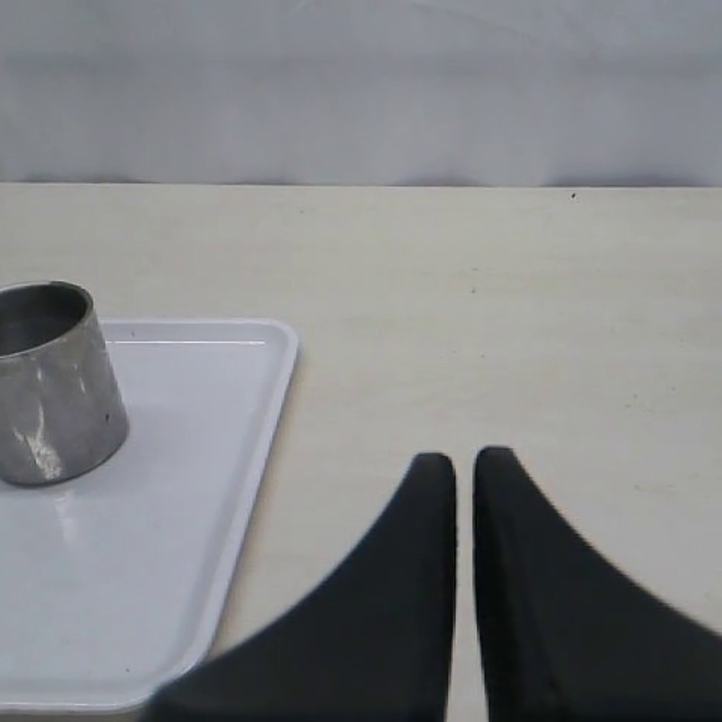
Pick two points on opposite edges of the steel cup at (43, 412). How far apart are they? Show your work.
Real size: about 10.5 cm
Edges: (6, 287), (63, 480)
Apparent size = sqrt((63 - 6)^2 + (480 - 287)^2) = 201 px
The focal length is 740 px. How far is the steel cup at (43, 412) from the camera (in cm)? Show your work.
Depth = focal length * real size / apparent size = 740 * 10.5 / 201 = 38.7 cm
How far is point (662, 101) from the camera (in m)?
0.654
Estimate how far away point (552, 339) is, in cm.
49.2
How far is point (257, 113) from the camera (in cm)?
66.7
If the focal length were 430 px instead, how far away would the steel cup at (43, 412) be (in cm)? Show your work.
Depth = focal length * real size / apparent size = 430 * 10.5 / 201 = 22.5 cm
